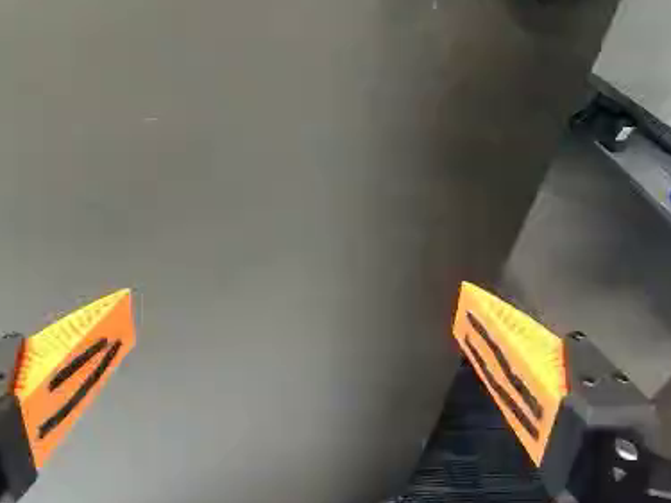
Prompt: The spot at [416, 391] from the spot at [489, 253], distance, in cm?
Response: 27.7

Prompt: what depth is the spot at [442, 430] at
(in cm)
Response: 109.2

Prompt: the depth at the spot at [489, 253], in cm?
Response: 49.4

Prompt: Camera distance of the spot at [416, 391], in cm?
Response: 67.6

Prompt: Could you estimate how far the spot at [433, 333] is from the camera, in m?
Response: 0.578

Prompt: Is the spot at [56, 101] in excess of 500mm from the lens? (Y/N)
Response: N

